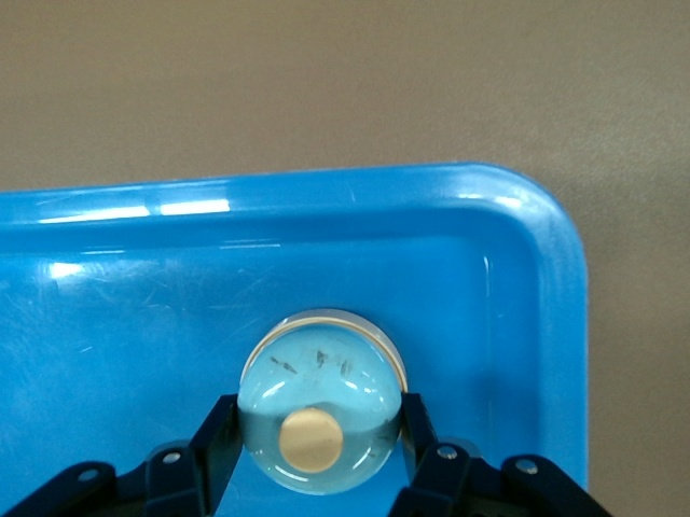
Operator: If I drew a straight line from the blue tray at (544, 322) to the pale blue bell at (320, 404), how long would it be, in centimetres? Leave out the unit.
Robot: 7.4
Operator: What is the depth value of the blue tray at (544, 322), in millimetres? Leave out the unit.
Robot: 129
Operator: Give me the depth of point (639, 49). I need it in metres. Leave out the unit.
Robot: 0.148
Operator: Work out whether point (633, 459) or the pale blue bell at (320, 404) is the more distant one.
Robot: point (633, 459)
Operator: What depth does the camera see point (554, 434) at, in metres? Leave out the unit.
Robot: 0.131
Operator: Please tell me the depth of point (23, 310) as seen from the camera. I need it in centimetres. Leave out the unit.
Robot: 18.4
